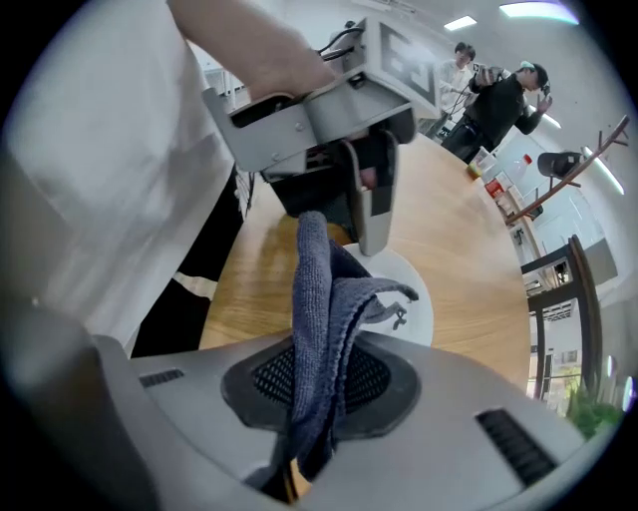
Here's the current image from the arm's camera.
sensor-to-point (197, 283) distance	803 mm
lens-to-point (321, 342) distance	75 mm
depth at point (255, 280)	133 mm
